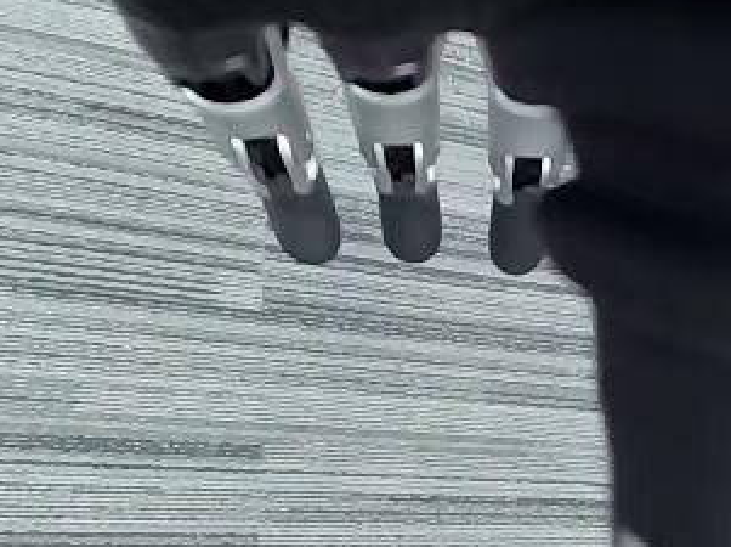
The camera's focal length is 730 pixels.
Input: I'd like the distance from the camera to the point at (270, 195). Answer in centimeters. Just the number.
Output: 16
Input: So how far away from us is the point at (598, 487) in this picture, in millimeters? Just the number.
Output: 630
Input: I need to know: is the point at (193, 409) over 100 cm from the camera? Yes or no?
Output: No
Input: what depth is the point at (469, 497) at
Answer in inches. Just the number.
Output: 24
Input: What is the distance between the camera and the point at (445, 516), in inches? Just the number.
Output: 24
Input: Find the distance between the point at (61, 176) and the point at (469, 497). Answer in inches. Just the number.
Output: 16
